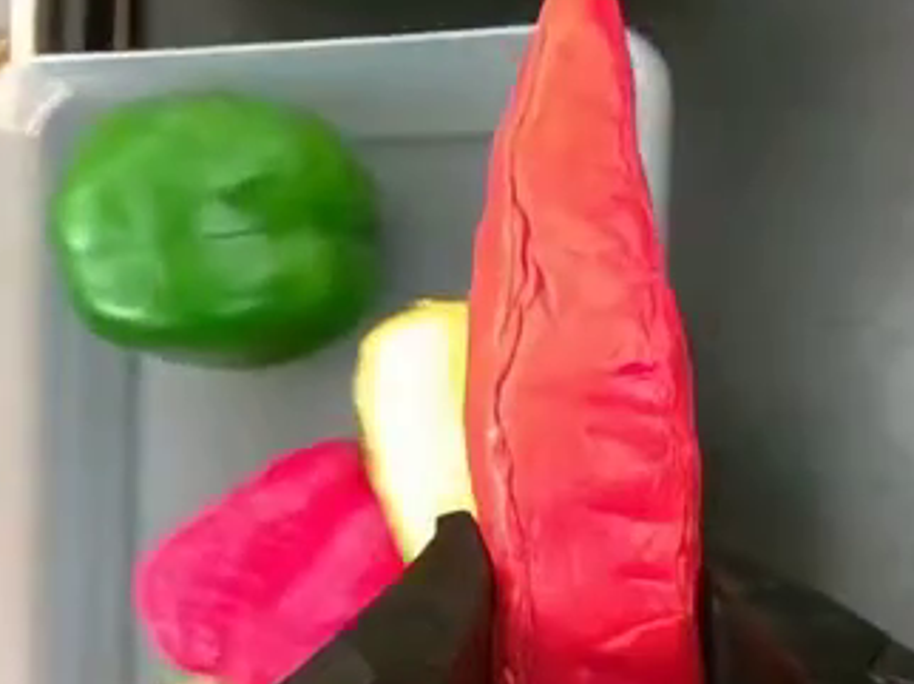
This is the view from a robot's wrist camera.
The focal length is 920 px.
**Tell me the width of the green pepper at (217,228) in the real world. Measure in inches. Return JSON.**
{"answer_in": 3.4}

**The long red chili pepper at (580,421) and the green pepper at (217,228): which is further from the camera? Return JSON.**
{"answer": "green pepper"}

**Please estimate how far the yellow squash at (413,407) lies from the long red chili pepper at (580,421). Measure in inches. Return JSON.**
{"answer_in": 5.2}

**What's the depth of the yellow squash in this frame? Measure in inches. Return JSON.**
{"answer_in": 8.6}

